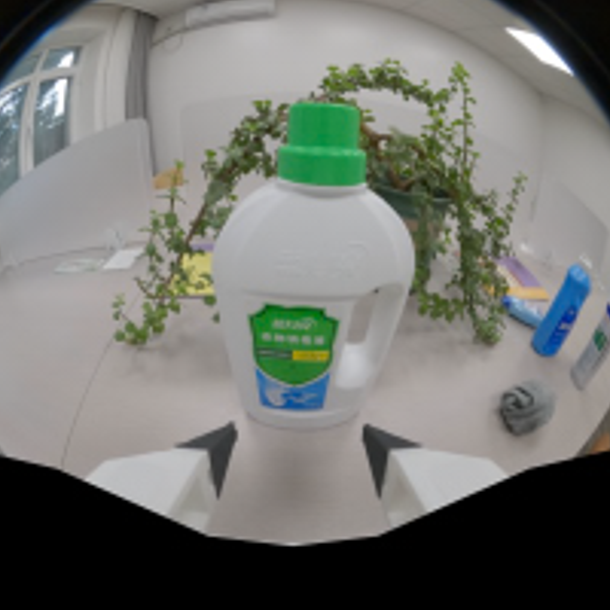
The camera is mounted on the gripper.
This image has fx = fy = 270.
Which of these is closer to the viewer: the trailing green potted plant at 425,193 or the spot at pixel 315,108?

the spot at pixel 315,108

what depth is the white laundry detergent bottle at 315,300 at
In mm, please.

139 millimeters

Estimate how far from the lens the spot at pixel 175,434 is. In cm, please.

22.2 centimeters

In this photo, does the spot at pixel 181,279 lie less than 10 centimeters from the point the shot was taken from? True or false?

false

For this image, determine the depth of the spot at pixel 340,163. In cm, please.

10.5 centimeters

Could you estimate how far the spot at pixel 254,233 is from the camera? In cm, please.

12.2 centimeters

